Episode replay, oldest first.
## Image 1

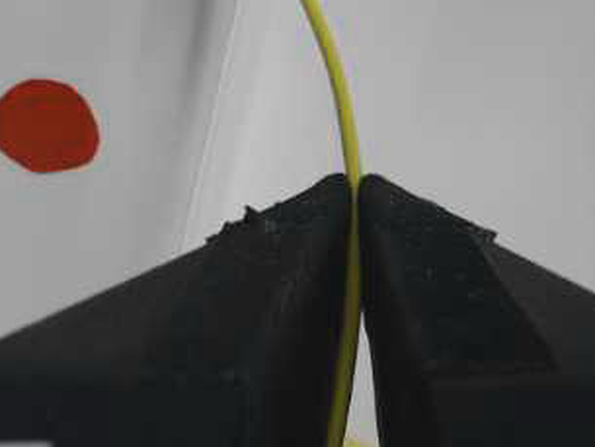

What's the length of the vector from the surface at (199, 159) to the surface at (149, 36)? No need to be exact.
1 in.
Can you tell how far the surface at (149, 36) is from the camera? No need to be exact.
8 in.
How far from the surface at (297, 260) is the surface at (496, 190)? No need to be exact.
5 in.
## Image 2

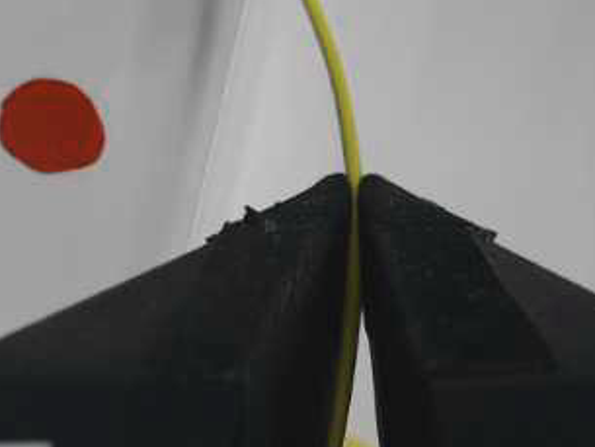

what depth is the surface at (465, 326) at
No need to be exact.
4 in.
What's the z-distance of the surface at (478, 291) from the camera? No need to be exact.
4 in.
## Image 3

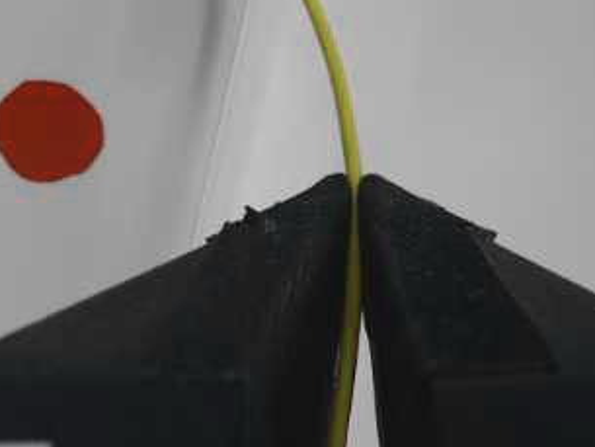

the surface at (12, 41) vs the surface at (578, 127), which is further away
The surface at (578, 127).
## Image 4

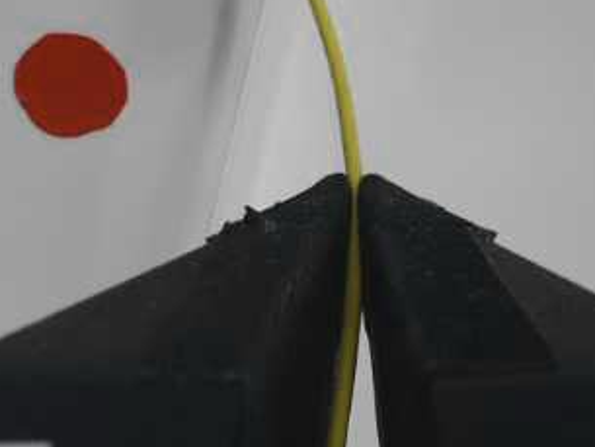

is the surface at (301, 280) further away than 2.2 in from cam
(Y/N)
Y.
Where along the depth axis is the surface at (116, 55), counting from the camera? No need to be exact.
7 in.
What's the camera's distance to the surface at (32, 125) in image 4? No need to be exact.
8 in.
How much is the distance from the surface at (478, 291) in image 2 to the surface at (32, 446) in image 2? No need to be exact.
2 in.
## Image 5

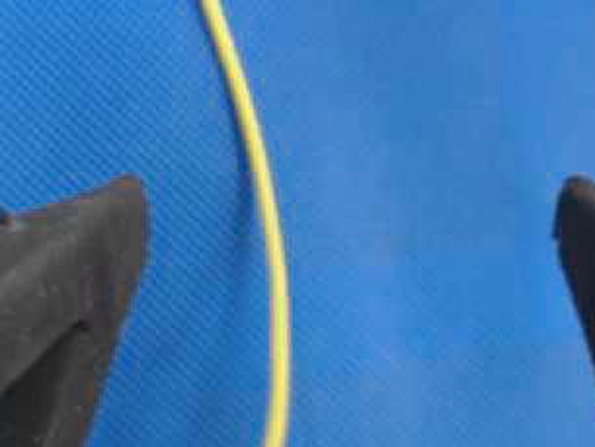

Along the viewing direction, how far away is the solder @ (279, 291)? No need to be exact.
8 in.
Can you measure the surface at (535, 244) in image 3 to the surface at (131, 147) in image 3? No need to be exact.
3 in.
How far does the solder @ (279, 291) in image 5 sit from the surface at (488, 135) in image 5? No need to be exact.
2 in.
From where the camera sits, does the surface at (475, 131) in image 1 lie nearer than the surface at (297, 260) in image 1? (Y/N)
N.
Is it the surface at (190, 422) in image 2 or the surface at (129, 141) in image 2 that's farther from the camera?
The surface at (129, 141) in image 2.
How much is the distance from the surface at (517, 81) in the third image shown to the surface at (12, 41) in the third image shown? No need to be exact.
4 in.
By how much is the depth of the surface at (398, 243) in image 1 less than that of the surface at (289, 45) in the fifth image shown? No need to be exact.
3 in.
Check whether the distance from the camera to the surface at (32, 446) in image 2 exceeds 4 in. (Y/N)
N.
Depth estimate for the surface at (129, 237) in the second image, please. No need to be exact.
8 in.
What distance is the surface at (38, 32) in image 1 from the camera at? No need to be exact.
8 in.
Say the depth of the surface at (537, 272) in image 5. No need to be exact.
9 in.
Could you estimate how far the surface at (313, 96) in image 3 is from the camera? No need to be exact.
9 in.
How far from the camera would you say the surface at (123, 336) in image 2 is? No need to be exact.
3 in.
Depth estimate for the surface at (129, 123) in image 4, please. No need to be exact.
8 in.
